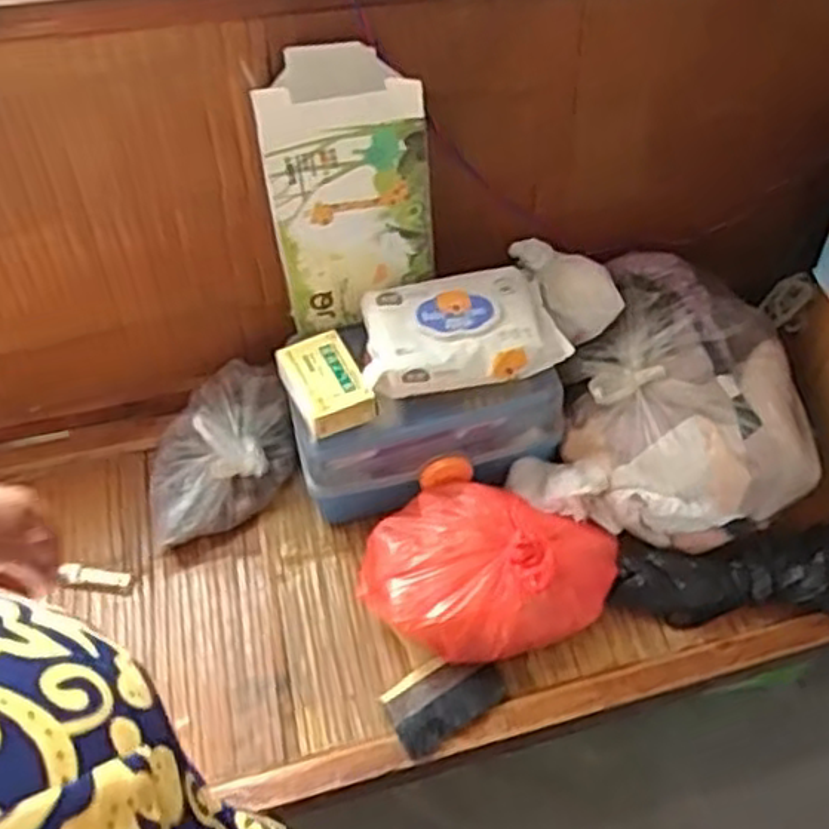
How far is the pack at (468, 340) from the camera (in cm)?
99.8
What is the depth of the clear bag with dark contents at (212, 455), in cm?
107.7
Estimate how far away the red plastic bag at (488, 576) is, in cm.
97.2
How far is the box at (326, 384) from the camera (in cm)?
96.5
